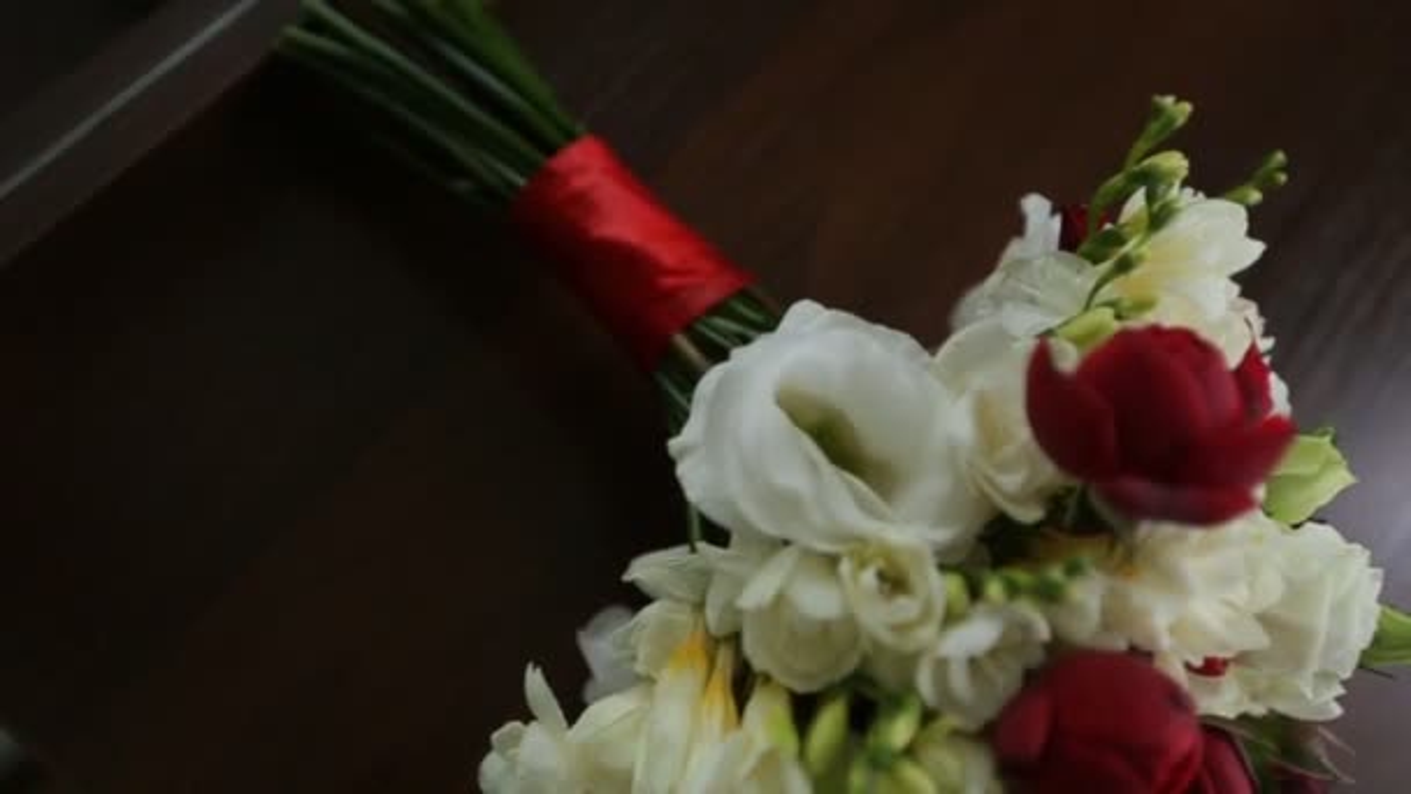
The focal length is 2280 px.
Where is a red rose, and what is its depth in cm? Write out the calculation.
Location: (1159, 426)
Edges: (1029, 393), (1282, 453)
Size in pixels = sqrt((1282 - 1029)^2 + (453 - 393)^2) = 260 px
Real size ≈ 5.2 cm
Depth = focal length * real size / size in pixels = 2280 * 5.2 / 260 = 45.6 cm
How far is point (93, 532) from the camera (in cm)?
64.5
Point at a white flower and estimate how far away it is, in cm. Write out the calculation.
Location: (827, 439)
Edges: (692, 407), (985, 502)
Size in pixels = sqrt((985 - 692)^2 + (502 - 407)^2) = 308 px
Real size ≈ 6.9 cm
Depth = focal length * real size / size in pixels = 2280 * 6.9 / 308 = 51.1 cm
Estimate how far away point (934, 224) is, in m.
0.734
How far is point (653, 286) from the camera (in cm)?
67.2
